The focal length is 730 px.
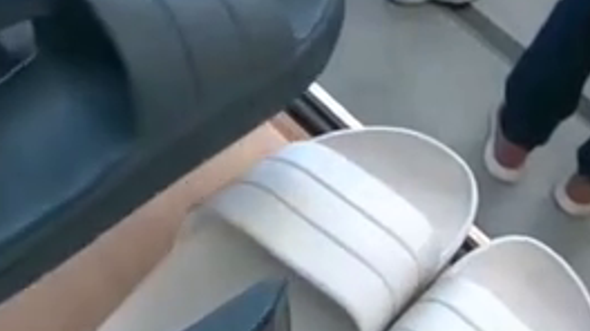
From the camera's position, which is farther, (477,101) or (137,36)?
(477,101)

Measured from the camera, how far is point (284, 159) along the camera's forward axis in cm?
34.0

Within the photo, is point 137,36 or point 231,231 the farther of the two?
point 231,231

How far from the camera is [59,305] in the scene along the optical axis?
0.497 m

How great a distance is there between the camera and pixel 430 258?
32.3cm

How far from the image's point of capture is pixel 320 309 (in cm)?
30.7

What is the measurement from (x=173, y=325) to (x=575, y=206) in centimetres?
143.1

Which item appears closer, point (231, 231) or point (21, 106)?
point (21, 106)

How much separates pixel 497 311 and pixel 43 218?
182 mm

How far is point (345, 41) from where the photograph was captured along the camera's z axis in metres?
1.804

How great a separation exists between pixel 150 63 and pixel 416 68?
5.127ft

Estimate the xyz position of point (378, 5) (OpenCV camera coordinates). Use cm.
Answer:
(22.3, -41.4, 189.3)

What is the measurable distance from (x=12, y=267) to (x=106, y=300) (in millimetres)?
249

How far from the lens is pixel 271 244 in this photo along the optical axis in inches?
11.70

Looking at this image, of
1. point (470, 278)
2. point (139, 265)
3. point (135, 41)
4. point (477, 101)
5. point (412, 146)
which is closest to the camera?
point (135, 41)

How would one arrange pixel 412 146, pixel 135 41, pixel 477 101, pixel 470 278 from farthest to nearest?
pixel 477 101
pixel 412 146
pixel 470 278
pixel 135 41

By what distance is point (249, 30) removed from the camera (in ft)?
0.952

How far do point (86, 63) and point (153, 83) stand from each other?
34mm

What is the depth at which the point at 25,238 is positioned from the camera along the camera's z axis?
10.24 inches

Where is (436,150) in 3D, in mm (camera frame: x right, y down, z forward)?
(75, -8, 377)

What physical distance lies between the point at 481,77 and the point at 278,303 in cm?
177.1

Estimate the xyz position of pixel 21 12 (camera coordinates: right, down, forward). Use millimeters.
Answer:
(-89, -51, 262)

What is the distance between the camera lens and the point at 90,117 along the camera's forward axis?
0.279 metres
